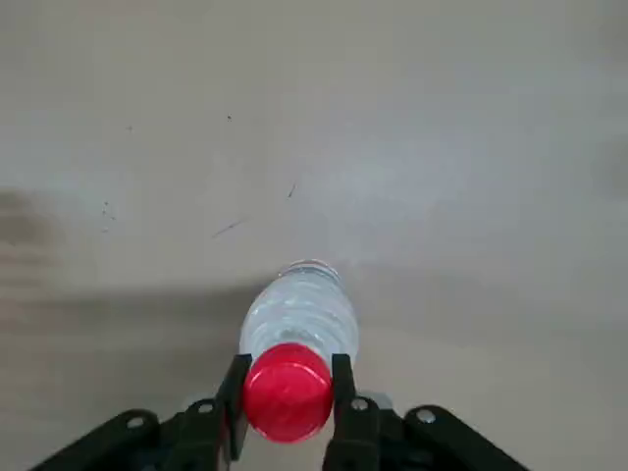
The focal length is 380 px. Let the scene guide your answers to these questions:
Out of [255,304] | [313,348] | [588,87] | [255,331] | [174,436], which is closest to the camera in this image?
[174,436]

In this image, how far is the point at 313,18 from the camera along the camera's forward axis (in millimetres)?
389

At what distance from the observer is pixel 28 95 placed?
0.395m

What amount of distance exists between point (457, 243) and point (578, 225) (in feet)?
0.408

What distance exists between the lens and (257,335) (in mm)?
168

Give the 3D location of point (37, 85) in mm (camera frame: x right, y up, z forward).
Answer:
(-291, 159, 395)

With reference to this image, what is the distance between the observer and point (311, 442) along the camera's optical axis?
39.2cm

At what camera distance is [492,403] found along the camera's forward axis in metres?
0.388

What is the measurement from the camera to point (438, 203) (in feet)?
1.270

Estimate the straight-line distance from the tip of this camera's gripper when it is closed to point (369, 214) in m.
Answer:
0.254

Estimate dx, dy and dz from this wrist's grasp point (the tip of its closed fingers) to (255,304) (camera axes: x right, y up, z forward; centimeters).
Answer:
(-2.3, 1.9, 4.6)

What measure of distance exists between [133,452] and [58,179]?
39.1 cm

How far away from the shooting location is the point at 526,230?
38.5 cm

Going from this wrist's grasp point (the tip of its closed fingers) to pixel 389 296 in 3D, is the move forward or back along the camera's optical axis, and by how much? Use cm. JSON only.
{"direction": "forward", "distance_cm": 23.4}

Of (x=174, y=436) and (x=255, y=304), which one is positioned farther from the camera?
(x=255, y=304)

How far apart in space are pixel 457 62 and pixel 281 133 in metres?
0.195

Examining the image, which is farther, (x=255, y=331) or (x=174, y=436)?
(x=255, y=331)

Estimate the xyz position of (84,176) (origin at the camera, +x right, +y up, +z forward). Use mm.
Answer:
(-241, 64, 395)

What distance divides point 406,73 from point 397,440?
37.0cm

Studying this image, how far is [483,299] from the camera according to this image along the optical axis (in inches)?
15.24

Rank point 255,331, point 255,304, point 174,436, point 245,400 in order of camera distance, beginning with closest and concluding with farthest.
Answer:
1. point 174,436
2. point 245,400
3. point 255,331
4. point 255,304

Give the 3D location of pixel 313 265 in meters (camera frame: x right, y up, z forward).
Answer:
(-0.002, -0.028, 0.381)

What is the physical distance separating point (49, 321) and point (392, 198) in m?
0.381

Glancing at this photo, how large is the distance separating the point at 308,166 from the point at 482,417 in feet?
1.031

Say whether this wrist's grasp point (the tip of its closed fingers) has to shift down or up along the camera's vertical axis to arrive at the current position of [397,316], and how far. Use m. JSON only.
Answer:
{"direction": "down", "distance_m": 0.027}

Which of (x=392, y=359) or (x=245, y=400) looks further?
(x=392, y=359)

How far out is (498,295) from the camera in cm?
38.7
